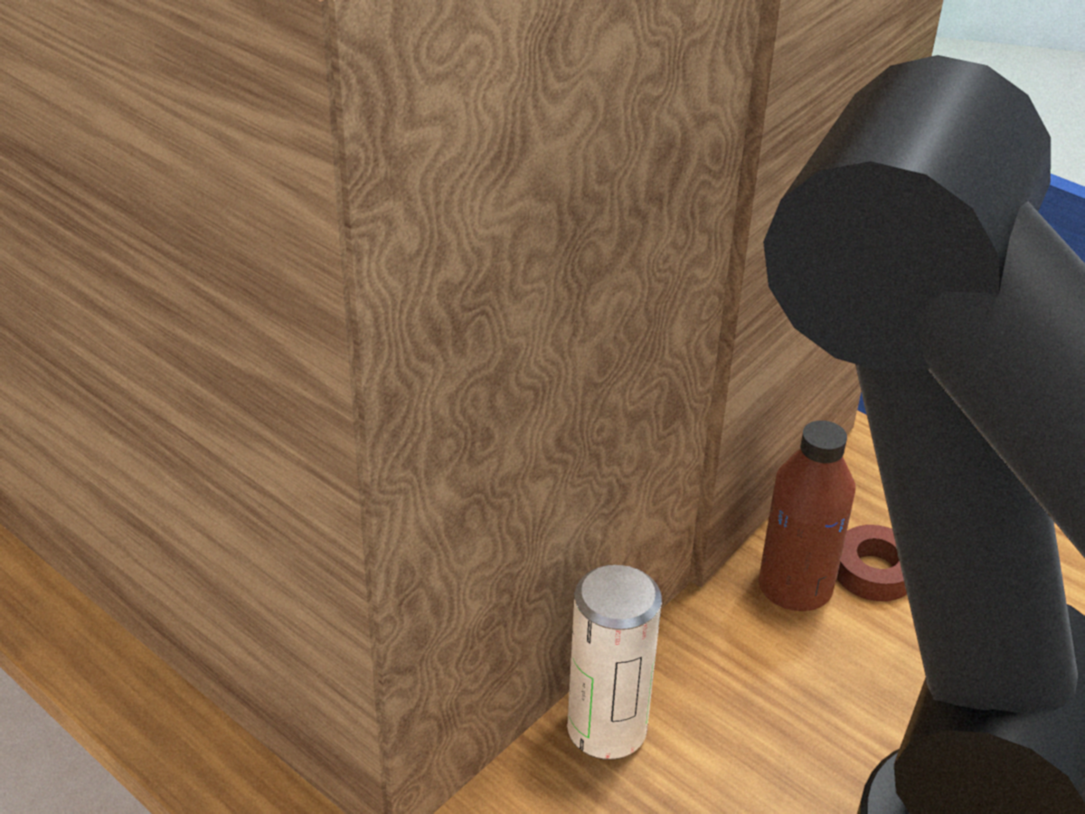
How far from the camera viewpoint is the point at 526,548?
2.776ft

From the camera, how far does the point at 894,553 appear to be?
107.8 cm

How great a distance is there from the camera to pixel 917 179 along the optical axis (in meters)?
0.582

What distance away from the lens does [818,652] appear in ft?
3.337

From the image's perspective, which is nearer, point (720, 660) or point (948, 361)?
point (948, 361)

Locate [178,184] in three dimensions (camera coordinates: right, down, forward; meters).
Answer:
(-0.171, -0.104, 0.674)

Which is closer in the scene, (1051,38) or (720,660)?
(720,660)

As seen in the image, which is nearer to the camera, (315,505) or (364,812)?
(315,505)

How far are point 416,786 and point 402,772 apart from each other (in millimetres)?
26

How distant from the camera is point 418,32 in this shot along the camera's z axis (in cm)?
58.1

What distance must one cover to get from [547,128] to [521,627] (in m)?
0.339

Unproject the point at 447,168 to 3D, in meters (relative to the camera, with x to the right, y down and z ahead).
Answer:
(-0.042, -0.105, 0.634)

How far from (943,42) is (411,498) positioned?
297.1cm

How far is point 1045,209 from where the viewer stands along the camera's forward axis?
1343mm

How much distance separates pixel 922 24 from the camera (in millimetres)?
955

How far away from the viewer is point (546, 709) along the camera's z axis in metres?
0.969

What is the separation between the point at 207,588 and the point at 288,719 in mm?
97
